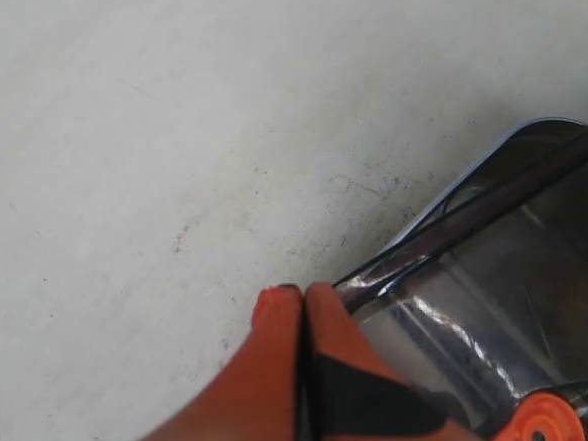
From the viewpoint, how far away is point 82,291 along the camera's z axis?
0.217 meters

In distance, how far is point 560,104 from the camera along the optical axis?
286 mm

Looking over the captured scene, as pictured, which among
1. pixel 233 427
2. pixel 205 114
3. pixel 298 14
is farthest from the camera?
pixel 298 14

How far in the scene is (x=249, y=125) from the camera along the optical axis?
9.70 inches

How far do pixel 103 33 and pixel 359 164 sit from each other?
143 mm

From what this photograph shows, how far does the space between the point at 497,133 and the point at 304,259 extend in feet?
0.433

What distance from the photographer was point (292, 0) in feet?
0.873

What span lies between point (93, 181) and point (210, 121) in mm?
61

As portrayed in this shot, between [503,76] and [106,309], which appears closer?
[106,309]

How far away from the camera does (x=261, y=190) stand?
241mm

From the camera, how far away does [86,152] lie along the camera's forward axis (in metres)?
0.229

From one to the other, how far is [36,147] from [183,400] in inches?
5.09

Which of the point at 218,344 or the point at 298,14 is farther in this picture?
the point at 298,14

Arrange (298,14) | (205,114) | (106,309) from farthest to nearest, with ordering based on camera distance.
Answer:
(298,14), (205,114), (106,309)

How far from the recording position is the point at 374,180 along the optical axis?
9.96 inches

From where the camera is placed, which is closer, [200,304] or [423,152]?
[200,304]

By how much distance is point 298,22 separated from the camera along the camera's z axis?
264 millimetres

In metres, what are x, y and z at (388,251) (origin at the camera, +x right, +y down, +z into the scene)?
(0.034, 0.011, 0.177)

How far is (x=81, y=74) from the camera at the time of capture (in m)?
0.236

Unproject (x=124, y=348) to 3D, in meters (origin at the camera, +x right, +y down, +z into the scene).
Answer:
(-0.072, 0.054, 0.216)

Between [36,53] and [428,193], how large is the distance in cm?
20.4

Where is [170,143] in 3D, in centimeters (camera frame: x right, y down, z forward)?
(-5.9, -3.7, 23.7)

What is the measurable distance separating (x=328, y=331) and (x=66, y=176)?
175 mm
